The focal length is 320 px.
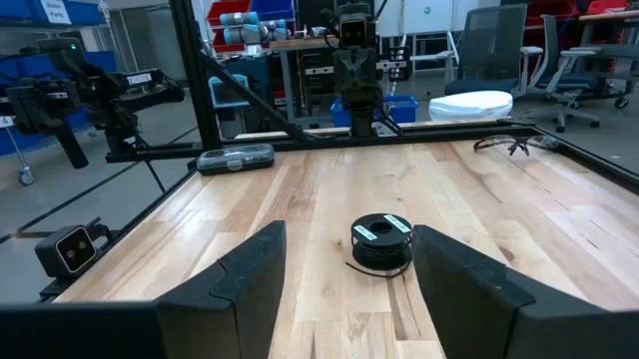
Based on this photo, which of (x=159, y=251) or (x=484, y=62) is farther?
(x=484, y=62)

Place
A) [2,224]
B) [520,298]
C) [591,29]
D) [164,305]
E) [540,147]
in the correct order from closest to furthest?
1. [164,305]
2. [520,298]
3. [540,147]
4. [2,224]
5. [591,29]

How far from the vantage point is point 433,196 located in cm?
48.8

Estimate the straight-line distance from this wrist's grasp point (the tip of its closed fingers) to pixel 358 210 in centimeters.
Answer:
36.5

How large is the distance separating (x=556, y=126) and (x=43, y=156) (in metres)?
5.51

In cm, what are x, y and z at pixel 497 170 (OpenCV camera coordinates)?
(30.4, -1.9, 55.3)

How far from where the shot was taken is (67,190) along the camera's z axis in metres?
2.70

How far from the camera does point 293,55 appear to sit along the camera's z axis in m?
2.67

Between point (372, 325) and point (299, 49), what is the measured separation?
8.535 feet

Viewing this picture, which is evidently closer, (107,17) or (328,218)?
(328,218)

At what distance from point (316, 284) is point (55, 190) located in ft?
10.77

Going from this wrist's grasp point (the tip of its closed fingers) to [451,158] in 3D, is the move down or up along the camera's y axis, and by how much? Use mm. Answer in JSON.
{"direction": "up", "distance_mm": 63}

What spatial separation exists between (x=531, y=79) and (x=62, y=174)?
14.882 ft

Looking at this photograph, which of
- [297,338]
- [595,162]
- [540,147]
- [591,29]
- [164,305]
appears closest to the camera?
[164,305]

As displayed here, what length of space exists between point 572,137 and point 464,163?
2879 millimetres

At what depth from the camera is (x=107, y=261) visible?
1.338ft

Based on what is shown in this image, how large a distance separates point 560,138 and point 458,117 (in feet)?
3.76

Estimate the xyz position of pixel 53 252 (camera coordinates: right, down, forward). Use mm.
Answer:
(-297, 80, 355)

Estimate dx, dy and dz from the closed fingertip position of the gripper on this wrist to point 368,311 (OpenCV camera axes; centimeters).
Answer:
(3.3, 10.2, 18.8)

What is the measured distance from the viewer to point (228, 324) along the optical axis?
0.06m

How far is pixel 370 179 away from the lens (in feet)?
1.86

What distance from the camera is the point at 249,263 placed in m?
0.07

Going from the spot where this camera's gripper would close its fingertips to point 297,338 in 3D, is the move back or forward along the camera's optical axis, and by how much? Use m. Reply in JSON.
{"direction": "forward", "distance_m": 0.167}

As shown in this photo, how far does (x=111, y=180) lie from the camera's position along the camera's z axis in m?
2.76

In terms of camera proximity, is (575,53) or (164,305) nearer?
(164,305)

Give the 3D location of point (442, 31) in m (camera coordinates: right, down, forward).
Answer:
(1.644, -2.026, 4.340)

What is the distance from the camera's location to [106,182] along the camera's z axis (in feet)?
8.51
